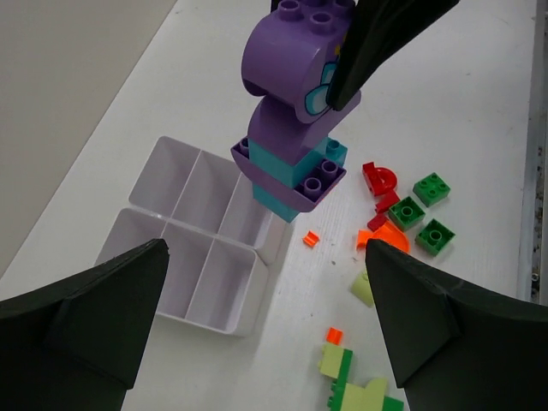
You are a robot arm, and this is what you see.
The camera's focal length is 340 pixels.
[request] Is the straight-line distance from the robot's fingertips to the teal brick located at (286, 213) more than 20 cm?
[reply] no
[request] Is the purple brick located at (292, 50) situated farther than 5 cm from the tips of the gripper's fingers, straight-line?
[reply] yes
